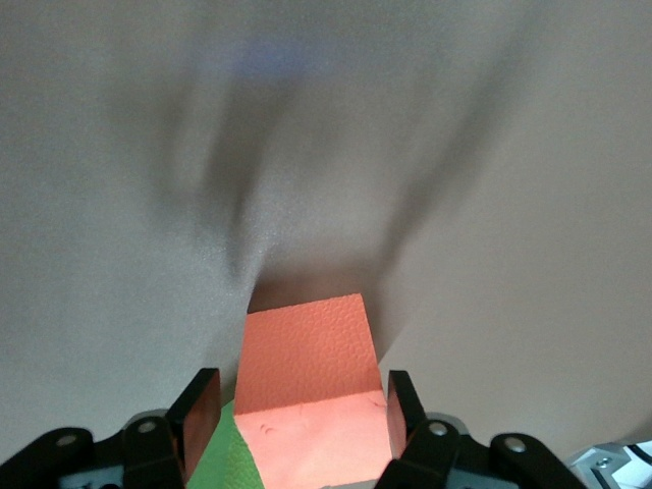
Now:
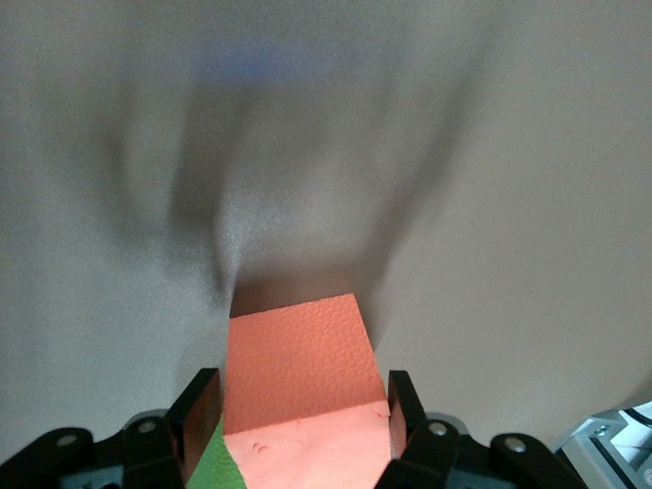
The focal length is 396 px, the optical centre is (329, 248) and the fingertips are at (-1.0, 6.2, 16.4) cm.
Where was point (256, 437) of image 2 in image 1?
[263, 419]
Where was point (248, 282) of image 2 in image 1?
[266, 280]
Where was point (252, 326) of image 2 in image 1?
[266, 321]
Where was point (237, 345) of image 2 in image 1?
[252, 338]
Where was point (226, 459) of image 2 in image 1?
[237, 438]
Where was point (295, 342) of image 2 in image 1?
[304, 336]
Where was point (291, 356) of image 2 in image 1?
[299, 348]
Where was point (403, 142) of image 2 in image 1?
[428, 139]
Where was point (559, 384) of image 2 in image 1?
[564, 408]
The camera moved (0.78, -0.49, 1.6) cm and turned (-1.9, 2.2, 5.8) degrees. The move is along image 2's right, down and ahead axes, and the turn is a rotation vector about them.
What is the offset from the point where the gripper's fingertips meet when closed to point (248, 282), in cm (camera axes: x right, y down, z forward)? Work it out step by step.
In image 1: (266, 280)
Lens distortion: small
Without the rotation = (266, 280) rotated by (1.9, -2.2, -5.8) degrees = (253, 274)
Parallax in y = 274 - 282 = -8 px, too small to triangulate
Depth ~ 17.1 cm
Right of the camera = (x - centre x) * depth / focal length = (248 - 329) * 17.1 / 396 = -3.5 cm
Down from the camera = (y - centre y) * depth / focal length = (282 - 248) * 17.1 / 396 = 1.5 cm
From the fingertips = (right, down, depth) - fingertips = (-3.5, 1.5, 17.1) - (-1.0, 6.2, 16.4) = (-2.5, -4.7, 0.7) cm
Between the fingers? no
